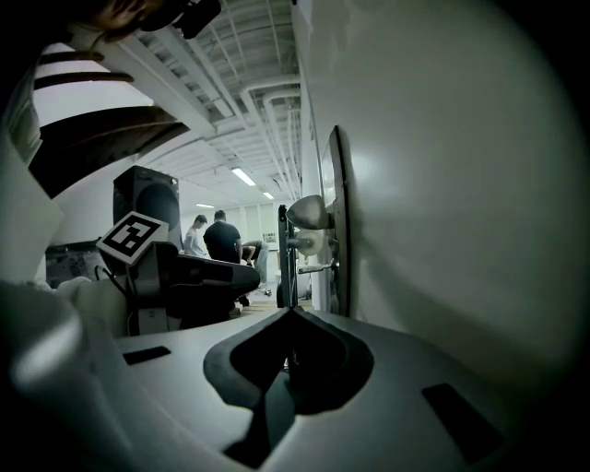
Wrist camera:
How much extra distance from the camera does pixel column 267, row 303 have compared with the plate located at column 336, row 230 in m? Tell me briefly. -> By about 1.87 metres.
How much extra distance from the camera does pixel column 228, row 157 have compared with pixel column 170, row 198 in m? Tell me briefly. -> By about 1.37 metres.
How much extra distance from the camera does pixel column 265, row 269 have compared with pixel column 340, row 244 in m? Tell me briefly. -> By about 2.81 metres.
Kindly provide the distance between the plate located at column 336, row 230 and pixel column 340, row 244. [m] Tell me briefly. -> Straight line: 0.02 metres.
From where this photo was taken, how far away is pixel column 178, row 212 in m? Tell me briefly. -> Close to 1.25 metres.
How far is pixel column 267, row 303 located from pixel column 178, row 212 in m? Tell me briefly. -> About 1.75 metres apart.
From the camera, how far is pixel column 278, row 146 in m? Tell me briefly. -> Depth: 1.84 metres.
